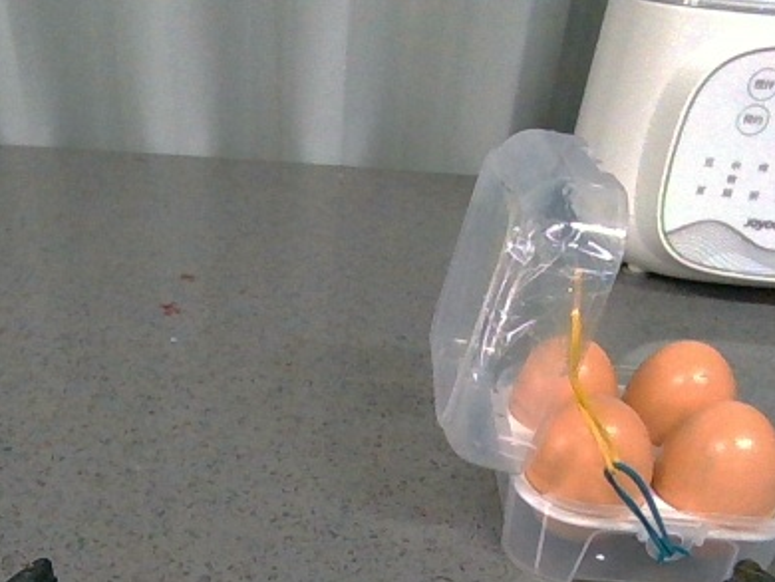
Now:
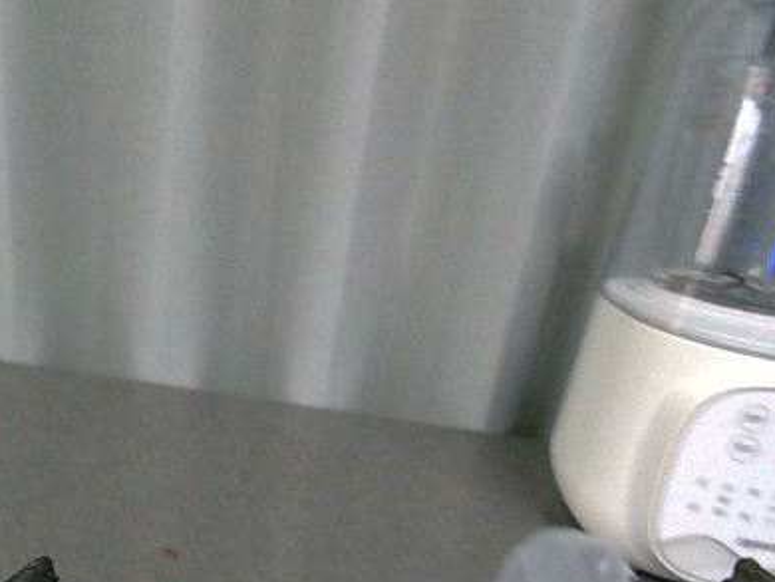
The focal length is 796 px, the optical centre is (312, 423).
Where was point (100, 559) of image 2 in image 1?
[121, 285]
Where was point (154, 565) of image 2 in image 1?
[172, 287]
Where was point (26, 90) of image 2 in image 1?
out of view
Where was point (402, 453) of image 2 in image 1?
[417, 197]
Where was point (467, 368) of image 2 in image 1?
[482, 106]
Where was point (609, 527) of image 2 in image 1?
hidden
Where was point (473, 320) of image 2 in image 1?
[486, 52]
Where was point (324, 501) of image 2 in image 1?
[338, 235]
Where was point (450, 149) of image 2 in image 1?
out of view
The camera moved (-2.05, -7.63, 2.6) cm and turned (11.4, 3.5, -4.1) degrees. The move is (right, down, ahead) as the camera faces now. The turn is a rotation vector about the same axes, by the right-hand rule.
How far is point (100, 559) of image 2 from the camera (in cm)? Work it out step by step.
Same point in image 1: (121, 285)
Lens distortion: small
Without the rotation = (121, 285) rotated by (-11.4, -3.5, 4.1) degrees = (77, 429)
Disparity in y = 429 - 559 = -130 px
Pixels from centre = 429 - 423 = 6 px
Depth = (focal length * move down - pixels from centre * move ahead) / disparity = (796 * (-7.63) - 6 * 2.6) / (-130) = (-6073.48 - 15.6) / (-130) = -6089.08 / (-130) = 46.8 cm
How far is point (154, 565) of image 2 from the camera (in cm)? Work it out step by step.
Same point in image 1: (172, 287)
Lens distortion: small
Without the rotation = (172, 287) rotated by (-11.4, -3.5, 4.1) degrees = (128, 435)
Disparity in y = 435 - 565 = -130 px
Pixels from centre = 435 - 423 = 12 px
Depth = (focal length * move down - pixels from centre * move ahead) / disparity = (796 * (-7.63) - 12 * 2.6) / (-130) = (-6073.48 - 31.2) / (-130) = -6104.68 / (-130) = 47.0 cm
